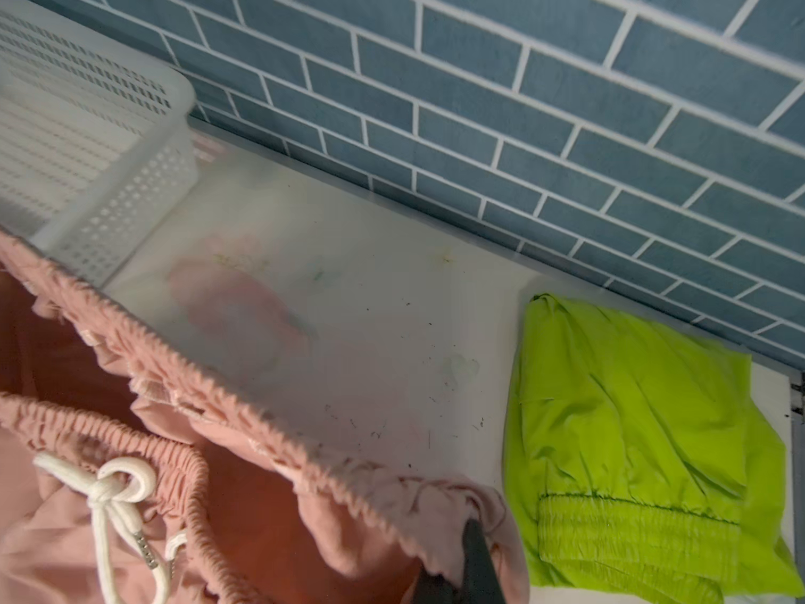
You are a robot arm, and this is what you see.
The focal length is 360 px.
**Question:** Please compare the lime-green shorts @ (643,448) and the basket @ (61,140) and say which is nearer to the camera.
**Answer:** The lime-green shorts

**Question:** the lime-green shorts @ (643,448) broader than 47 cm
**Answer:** Nope

